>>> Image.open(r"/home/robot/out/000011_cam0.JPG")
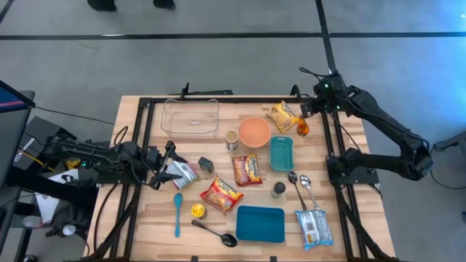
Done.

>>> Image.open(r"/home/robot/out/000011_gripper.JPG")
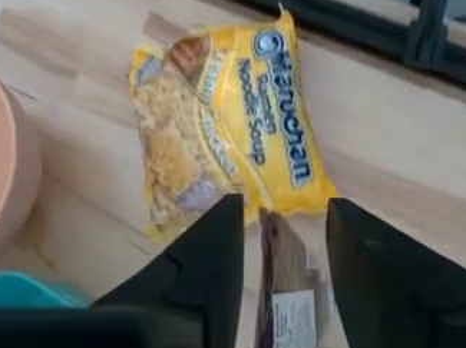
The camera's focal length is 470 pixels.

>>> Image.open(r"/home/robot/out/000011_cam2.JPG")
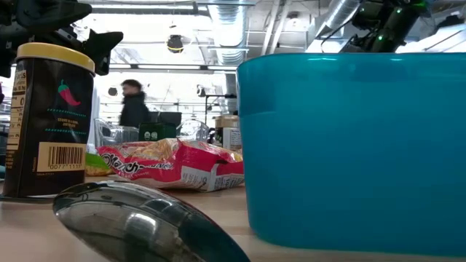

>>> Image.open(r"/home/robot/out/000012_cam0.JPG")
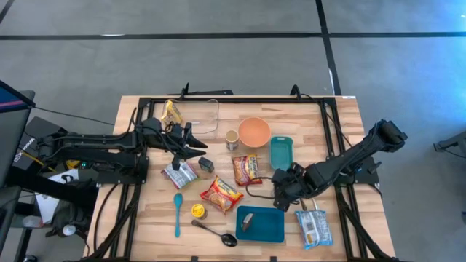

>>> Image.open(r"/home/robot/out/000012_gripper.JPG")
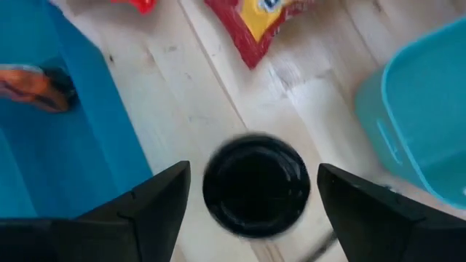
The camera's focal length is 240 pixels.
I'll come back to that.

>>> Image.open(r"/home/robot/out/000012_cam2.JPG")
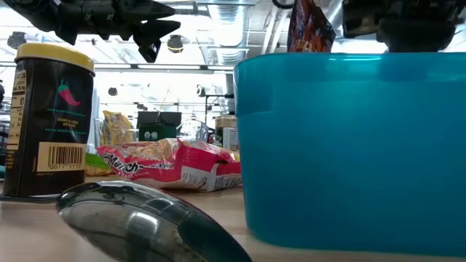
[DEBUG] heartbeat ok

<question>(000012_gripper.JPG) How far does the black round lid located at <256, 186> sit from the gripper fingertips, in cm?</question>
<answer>1.3 centimetres</answer>
